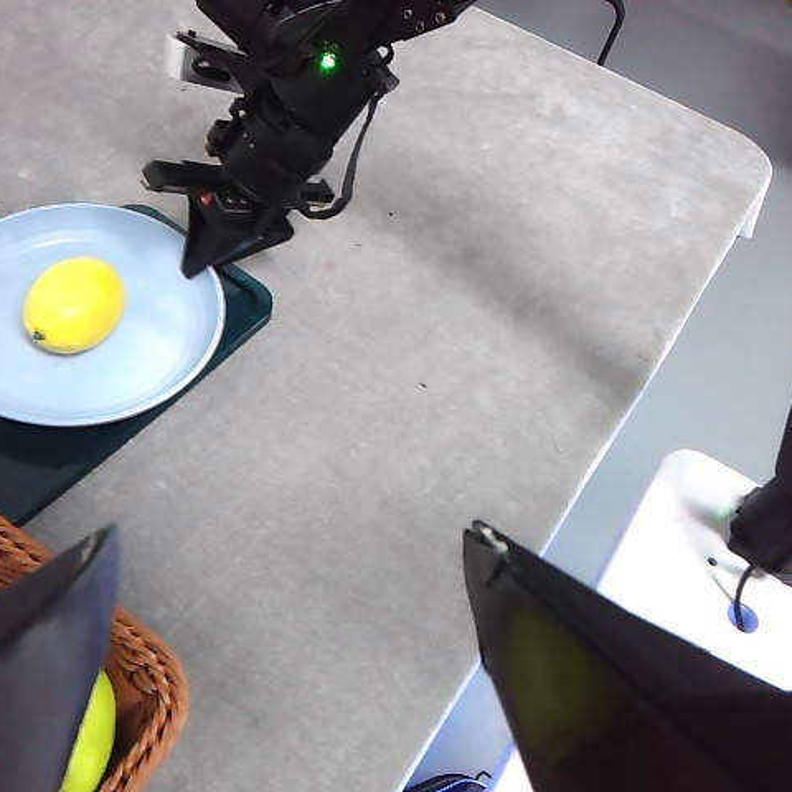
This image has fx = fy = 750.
Would the larger green fruit at (93, 733) need a longer hook than the yellow lemon to pull it in to the camera?
a. no b. yes
a. no
Would a person facing the camera need to reach to their right to get the black tray at (4, 454)?
a. no b. yes
b. yes
If the two were slid sideways, each keeping its distance from the camera, until they overlapped in the picture, which of the larger green fruit at (93, 733) or the yellow lemon would be on top?
a. the yellow lemon b. the larger green fruit
b. the larger green fruit
Would it be wrong to say the yellow lemon is in the left half of the picture?
a. yes b. no
b. no
If the gripper moved left, as seen from its wrist camera, would that carry it toward the yellow lemon?
a. yes b. no
a. yes
If you index the photo as a matrix with rows counted from the top, does the yellow lemon sit in an earlier row than the larger green fruit at (93, 733)?
a. yes b. no
a. yes
